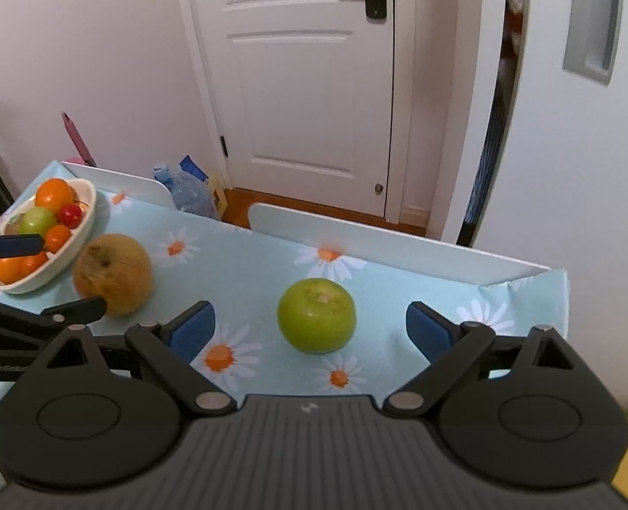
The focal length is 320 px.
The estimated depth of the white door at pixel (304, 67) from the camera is 1.013 m.
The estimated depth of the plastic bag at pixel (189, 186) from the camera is 0.996 m.
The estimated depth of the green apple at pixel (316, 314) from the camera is 0.202 m.
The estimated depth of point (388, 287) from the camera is 0.261 m.
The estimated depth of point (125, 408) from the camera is 0.051 m.
